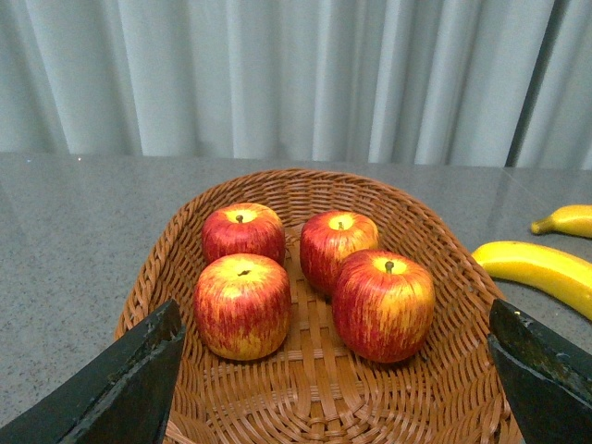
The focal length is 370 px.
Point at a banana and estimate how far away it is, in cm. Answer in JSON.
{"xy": [560, 273], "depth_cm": 32.8}
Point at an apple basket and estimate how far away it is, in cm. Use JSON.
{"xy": [311, 392], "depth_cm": 23.8}
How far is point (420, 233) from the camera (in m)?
0.335
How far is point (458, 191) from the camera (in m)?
0.548
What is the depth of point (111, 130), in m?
0.668
